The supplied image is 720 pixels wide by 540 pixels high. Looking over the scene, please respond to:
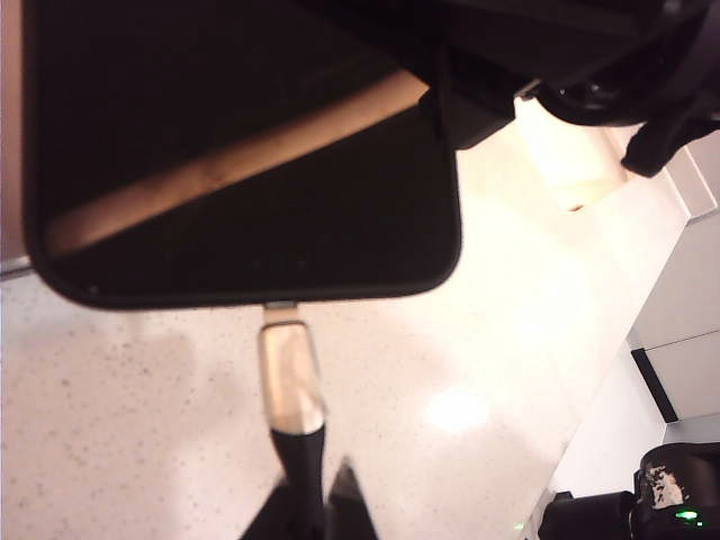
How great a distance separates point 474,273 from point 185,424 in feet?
0.744

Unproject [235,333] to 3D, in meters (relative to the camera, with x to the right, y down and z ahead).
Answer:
(-0.051, 0.024, 0.196)

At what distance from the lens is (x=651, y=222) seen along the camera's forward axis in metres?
0.594

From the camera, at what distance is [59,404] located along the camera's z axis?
0.479ft

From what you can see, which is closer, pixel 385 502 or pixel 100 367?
pixel 100 367

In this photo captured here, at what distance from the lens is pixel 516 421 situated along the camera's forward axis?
0.310m

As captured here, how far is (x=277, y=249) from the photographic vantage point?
9.7 cm

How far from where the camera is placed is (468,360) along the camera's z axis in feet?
0.989

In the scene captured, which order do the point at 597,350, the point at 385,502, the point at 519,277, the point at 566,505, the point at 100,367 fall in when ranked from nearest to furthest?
the point at 100,367, the point at 385,502, the point at 566,505, the point at 519,277, the point at 597,350

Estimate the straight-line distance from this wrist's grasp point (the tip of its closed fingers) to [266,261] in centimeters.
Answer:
4.1

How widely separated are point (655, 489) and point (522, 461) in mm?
68

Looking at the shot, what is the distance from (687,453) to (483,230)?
0.188 metres

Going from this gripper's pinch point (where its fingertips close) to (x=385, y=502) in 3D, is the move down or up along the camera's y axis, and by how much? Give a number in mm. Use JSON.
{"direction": "down", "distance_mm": 59}

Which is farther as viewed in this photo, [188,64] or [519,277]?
[519,277]

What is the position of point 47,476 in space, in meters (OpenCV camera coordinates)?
(-0.087, 0.055, 0.138)

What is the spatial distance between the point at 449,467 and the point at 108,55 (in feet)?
0.742

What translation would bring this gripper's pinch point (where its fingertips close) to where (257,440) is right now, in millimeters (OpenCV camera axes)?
(-31, 23, 91)

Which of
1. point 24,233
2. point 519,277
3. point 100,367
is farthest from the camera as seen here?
point 519,277

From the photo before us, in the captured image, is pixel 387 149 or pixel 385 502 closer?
pixel 387 149

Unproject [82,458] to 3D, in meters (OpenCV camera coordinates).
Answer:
(-0.081, 0.053, 0.145)

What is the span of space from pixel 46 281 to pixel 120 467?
91 millimetres

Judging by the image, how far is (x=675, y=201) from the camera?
65.8 cm

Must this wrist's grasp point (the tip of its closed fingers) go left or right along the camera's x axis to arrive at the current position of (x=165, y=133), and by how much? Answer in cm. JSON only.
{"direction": "left", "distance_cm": 2.8}

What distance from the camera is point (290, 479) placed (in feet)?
0.274

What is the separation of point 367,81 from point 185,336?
11.4cm

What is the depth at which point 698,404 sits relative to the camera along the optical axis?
0.731 m

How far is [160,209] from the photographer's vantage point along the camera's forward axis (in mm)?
91
